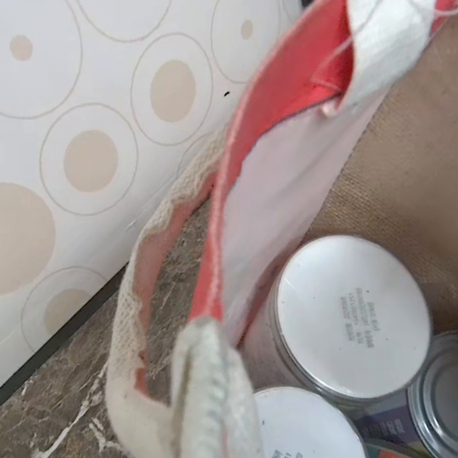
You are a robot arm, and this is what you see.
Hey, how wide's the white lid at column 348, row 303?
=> 78 millimetres
